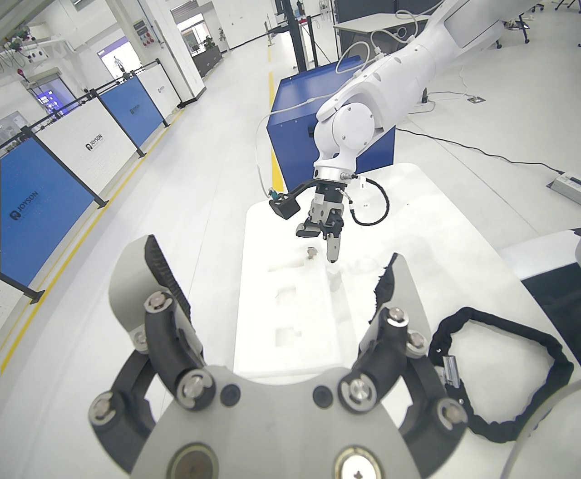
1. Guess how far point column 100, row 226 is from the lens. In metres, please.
~2.58m.
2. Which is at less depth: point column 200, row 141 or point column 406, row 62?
Point column 406, row 62.
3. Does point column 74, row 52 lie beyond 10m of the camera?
No.
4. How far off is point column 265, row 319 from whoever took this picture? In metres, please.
~0.47m.
